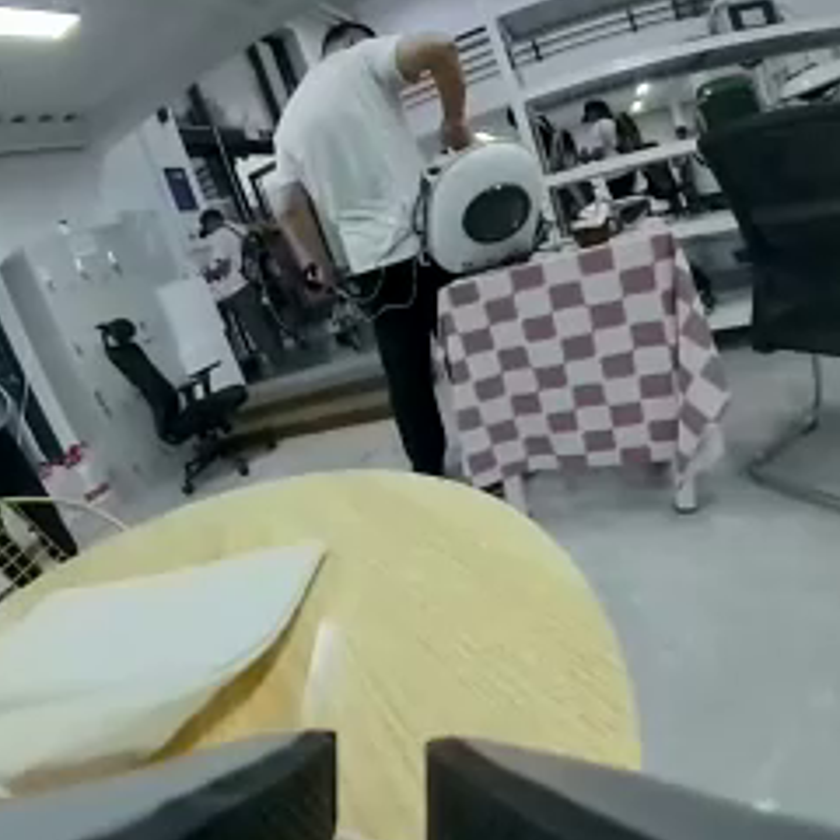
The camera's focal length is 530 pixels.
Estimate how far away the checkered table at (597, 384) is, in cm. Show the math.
Actual span ≈ 75.1 cm
Opposite edges: (444, 425), (714, 353)
Apparent span = sqrt((714 - 444)^2 + (425 - 353)^2) = 279 px
Distance from the camera = focal length * actual span / apparent span = 530 * 75.1 / 279 = 142.7 cm
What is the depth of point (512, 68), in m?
2.182
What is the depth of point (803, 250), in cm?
104.8
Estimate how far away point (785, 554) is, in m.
1.148
